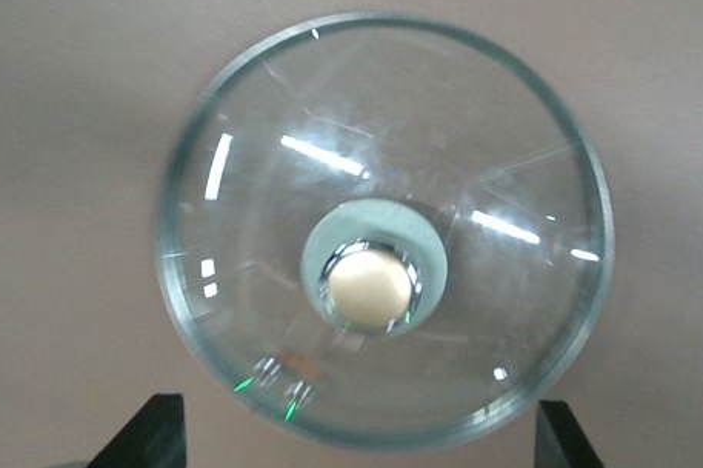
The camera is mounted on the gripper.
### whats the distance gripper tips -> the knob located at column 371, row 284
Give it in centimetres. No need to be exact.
11

